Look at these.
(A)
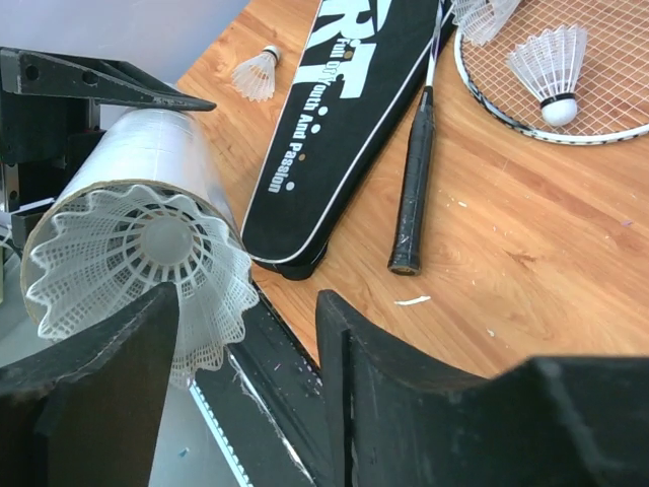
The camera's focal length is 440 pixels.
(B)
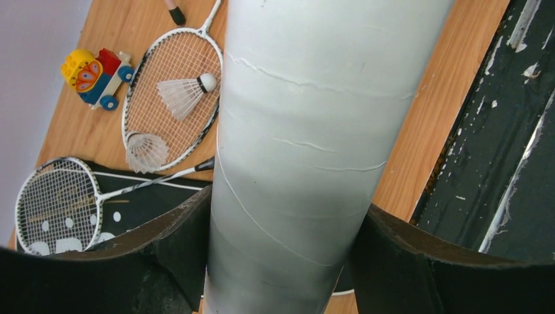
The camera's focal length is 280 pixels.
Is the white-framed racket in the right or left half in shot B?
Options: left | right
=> left
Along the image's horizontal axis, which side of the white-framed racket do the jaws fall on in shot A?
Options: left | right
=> left
